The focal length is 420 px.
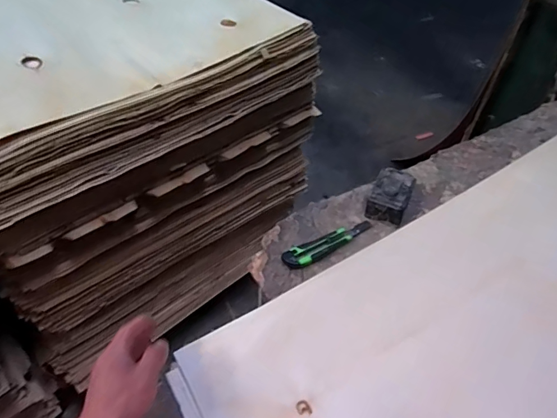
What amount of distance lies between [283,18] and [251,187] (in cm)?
45.8

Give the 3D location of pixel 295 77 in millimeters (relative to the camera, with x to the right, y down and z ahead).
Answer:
(44, -330, 1045)

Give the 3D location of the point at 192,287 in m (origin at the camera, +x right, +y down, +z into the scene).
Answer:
(-0.266, 0.246, 1.320)

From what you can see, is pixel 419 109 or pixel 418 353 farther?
pixel 419 109

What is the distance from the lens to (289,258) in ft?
2.49

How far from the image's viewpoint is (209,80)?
0.90m

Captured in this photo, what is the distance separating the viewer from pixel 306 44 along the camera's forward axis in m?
1.00

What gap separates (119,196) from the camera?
2.957ft

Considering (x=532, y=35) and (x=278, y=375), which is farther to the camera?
(x=532, y=35)

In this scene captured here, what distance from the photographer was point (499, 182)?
2.539 feet

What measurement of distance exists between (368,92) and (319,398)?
2303 millimetres

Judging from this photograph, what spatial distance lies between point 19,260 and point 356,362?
26.46 inches

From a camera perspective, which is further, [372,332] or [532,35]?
[532,35]

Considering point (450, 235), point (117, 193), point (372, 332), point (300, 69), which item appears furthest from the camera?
point (300, 69)

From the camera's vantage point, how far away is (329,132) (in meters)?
2.13

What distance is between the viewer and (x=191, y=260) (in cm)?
123.5

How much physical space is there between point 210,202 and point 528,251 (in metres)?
0.76

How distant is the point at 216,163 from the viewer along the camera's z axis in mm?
1045

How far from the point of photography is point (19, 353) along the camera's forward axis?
3.347 feet

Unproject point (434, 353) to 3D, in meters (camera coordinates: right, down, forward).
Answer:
(0.205, 0.190, 0.534)

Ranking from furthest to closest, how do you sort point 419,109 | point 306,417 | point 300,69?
point 419,109 > point 300,69 > point 306,417

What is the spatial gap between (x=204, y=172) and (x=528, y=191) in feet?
2.33

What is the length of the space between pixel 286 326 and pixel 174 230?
613 millimetres
